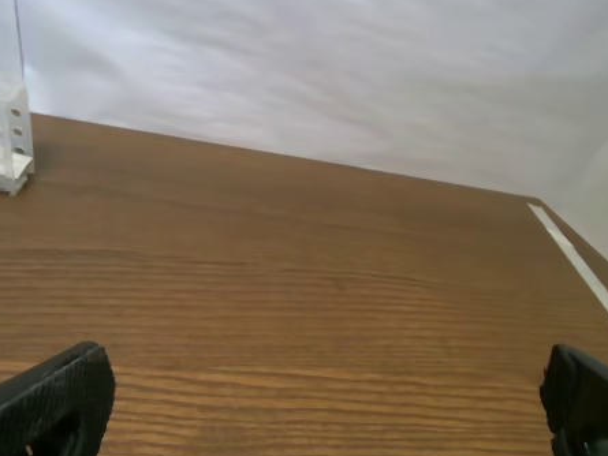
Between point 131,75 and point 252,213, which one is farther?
point 131,75

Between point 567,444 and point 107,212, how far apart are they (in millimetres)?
420

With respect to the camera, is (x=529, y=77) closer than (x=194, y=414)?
No

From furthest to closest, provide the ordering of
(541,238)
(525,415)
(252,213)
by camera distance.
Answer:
(541,238) > (252,213) > (525,415)

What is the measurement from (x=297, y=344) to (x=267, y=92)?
367mm

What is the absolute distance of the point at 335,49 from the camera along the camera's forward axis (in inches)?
22.31

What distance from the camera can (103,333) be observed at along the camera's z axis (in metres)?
0.31

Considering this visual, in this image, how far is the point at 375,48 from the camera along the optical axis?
0.57m

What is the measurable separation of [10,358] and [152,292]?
3.95 inches

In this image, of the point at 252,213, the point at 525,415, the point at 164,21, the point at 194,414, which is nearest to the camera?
the point at 194,414

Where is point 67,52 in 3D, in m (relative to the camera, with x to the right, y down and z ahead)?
(-0.275, -0.205, 0.536)

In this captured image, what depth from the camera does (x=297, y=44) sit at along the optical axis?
21.99 inches

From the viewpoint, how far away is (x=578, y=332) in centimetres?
43.7

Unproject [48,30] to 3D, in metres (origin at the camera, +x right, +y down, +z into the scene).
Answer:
(-0.289, -0.224, 0.521)

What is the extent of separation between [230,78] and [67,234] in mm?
290

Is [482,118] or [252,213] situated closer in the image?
[252,213]

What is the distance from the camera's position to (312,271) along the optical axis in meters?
0.42

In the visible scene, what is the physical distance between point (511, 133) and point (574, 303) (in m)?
0.29

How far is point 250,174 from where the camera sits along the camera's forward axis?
0.56m

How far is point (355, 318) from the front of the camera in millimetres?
381

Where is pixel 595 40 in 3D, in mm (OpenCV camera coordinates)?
(407, -263, 605)

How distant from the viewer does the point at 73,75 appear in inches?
21.64

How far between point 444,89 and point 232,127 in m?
0.30
